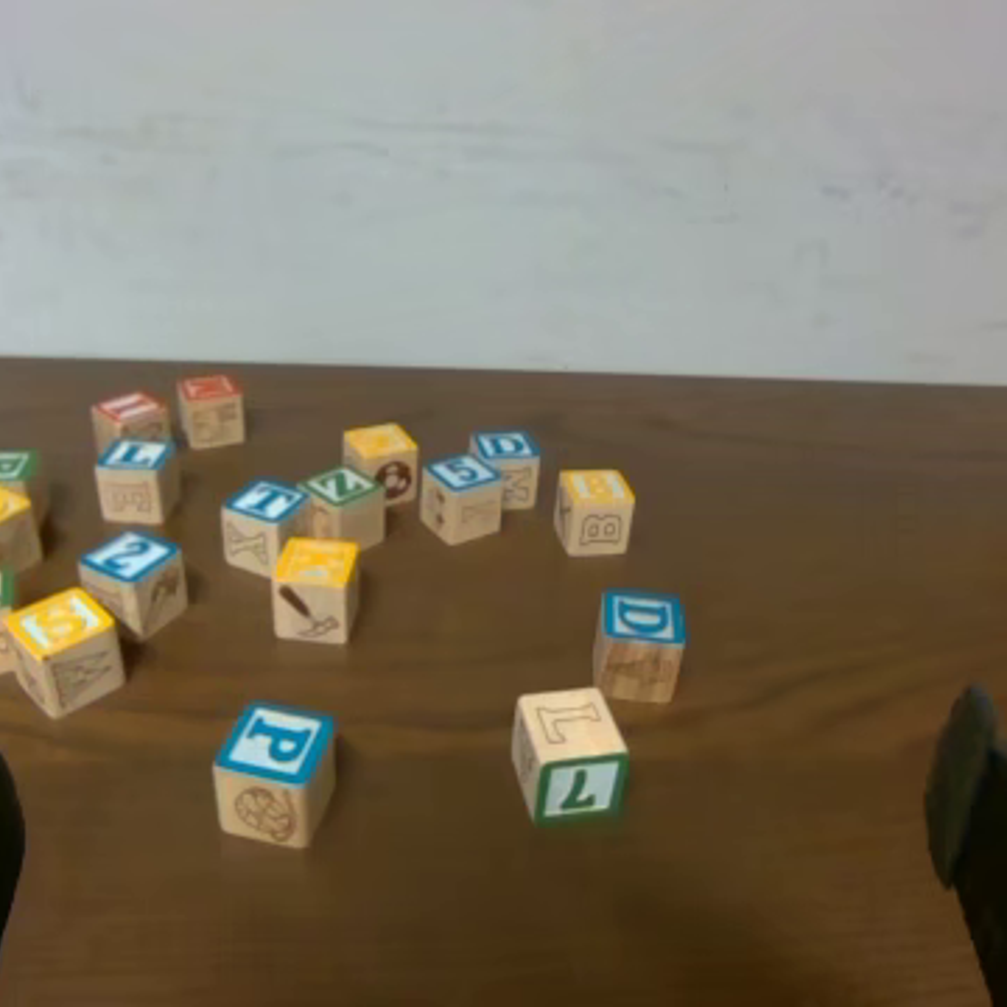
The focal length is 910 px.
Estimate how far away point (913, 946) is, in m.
0.268
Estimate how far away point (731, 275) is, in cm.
61.2
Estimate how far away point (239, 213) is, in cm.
56.8
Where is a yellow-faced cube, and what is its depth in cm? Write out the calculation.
Position in the image: (65, 630)
Opposite edges: (45, 598), (87, 702)
Apparent size = √((87 - 45)² + (702 - 598)²) = 112 px
Actual size ≈ 4.1 cm
Depth = focal length · actual size / apparent size = 910 · 4.1 / 112 = 33.3 cm
